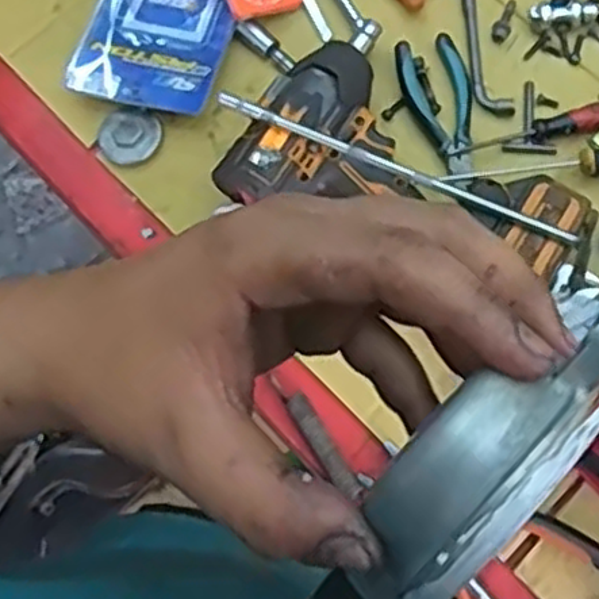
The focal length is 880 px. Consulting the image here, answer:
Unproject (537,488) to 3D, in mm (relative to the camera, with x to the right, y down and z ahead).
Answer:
(55, 43, 205)

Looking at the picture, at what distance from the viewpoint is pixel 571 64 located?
2.448 ft

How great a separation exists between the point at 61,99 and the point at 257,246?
0.632 m

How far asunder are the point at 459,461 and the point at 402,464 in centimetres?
1.6

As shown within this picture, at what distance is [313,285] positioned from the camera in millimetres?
231

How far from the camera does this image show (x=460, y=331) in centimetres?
21.6

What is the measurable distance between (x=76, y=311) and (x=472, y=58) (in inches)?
22.62

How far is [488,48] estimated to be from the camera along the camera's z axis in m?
0.759

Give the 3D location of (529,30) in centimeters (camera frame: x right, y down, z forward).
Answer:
(20.7, -24.2, 75.9)

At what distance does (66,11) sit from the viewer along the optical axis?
83.4cm

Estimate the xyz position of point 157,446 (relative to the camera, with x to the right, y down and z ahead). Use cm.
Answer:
(-3.6, 3.7, 24.6)

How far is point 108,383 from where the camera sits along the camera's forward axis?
0.257 meters

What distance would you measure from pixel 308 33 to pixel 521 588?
0.492 metres

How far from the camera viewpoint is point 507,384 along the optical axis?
0.711 feet

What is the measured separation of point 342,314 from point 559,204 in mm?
402

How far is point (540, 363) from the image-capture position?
212mm

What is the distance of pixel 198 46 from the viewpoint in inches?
30.90

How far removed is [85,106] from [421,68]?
0.995 ft
